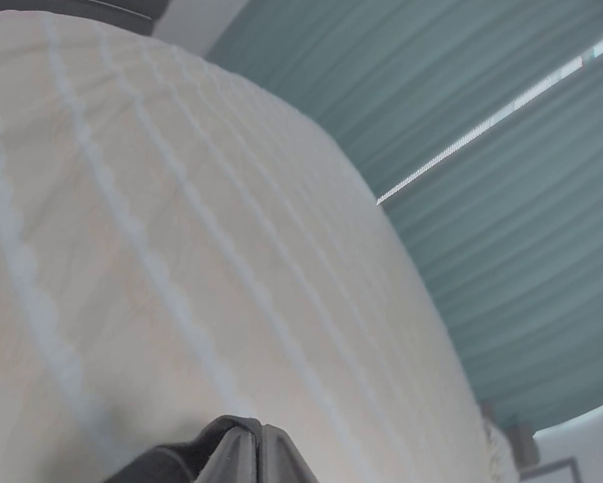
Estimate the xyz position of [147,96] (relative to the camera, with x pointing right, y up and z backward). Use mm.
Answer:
(-169, 178, -258)

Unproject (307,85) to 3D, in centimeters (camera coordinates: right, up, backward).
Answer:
(6.2, 92.9, -148.4)

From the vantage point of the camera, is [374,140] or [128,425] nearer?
[128,425]

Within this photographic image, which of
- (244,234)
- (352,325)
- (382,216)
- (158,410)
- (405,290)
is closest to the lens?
(158,410)

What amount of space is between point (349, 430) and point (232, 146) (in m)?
0.364

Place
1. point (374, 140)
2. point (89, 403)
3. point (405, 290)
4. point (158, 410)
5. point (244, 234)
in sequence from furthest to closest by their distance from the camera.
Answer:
point (374, 140) > point (405, 290) > point (244, 234) > point (158, 410) > point (89, 403)

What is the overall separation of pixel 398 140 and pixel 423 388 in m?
1.222

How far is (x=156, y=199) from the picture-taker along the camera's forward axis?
0.609 feet

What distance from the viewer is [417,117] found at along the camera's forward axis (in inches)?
49.82

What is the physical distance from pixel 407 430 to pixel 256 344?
29.1cm

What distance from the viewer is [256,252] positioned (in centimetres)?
24.8

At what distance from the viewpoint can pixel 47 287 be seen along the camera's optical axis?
0.092 metres

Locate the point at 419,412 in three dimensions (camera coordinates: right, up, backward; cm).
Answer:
(21.2, -27.3, -36.6)

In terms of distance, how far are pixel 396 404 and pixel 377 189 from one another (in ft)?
4.047

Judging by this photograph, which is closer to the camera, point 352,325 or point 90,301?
point 90,301

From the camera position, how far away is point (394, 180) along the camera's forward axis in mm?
1364

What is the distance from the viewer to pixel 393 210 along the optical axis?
1388 mm

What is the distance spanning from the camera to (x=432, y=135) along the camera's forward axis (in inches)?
49.17

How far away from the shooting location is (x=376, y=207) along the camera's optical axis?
1018 mm

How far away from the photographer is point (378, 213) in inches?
37.94

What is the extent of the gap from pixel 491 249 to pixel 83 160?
1519mm

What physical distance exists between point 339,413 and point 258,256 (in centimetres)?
17.0
